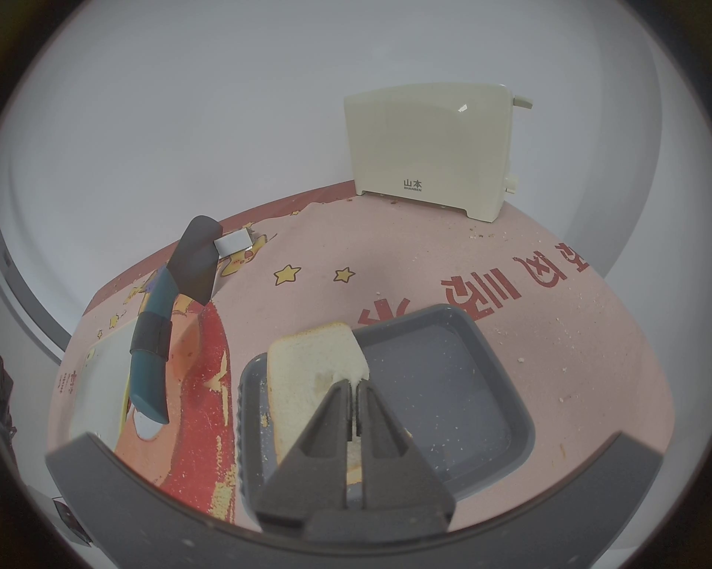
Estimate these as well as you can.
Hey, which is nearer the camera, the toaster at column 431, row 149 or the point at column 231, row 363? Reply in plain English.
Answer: Between the toaster at column 431, row 149 and the point at column 231, row 363, the one that comes first in depth is the point at column 231, row 363.
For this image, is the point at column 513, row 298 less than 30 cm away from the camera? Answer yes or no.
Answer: Yes.
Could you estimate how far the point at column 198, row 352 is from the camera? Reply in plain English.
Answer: The distance between the lens and the point at column 198, row 352 is 13.4 cm.
